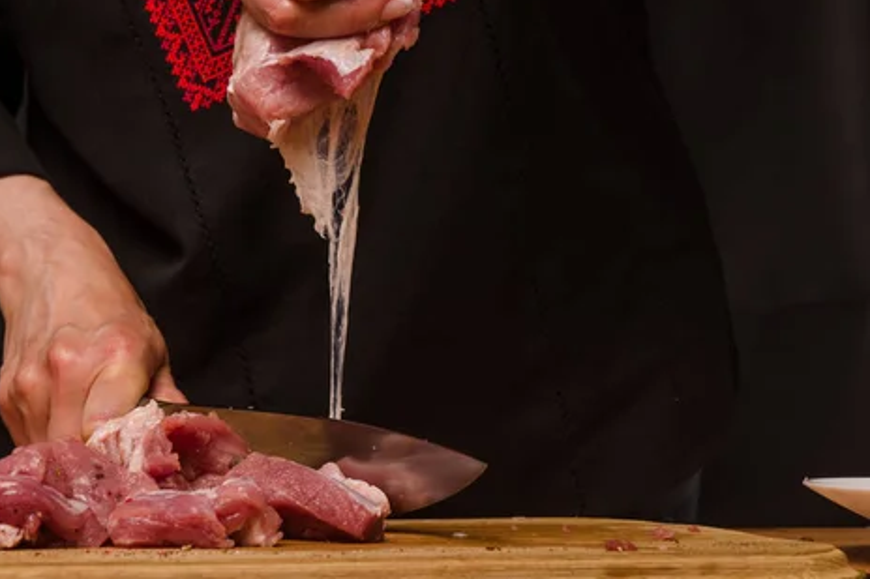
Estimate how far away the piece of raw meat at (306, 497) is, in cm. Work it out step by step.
Edges: (237, 463), (378, 540)
Real size ≈ 6.3 cm
Size in the image = √((378 - 237)² + (540 - 463)²) = 161 px
Focal length ≈ 3450 px
Depth = focal length · real size / size in the image = 3450 · 6.3 / 161 = 135.0 cm
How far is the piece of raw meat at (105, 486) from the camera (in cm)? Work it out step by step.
Edges: (42, 445), (156, 488)
Real size ≈ 4.8 cm
Size in the image = √((156 - 42)² + (488 - 445)²) = 122 px
Depth = focal length · real size / size in the image = 3450 · 4.8 / 122 = 135.7 cm
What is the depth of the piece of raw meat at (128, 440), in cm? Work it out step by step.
Edges: (87, 445), (163, 409)
Real size ≈ 3.4 cm
Size in the image = √((163 - 87)² + (445 - 409)²) = 84 px
Depth = focal length · real size / size in the image = 3450 · 3.4 / 84 = 139.6 cm
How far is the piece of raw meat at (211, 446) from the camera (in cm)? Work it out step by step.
Edges: (191, 411), (219, 475)
Real size ≈ 2.8 cm
Size in the image = √((219 - 191)² + (475 - 411)²) = 70 px
Depth = focal length · real size / size in the image = 3450 · 2.8 / 70 = 138.0 cm
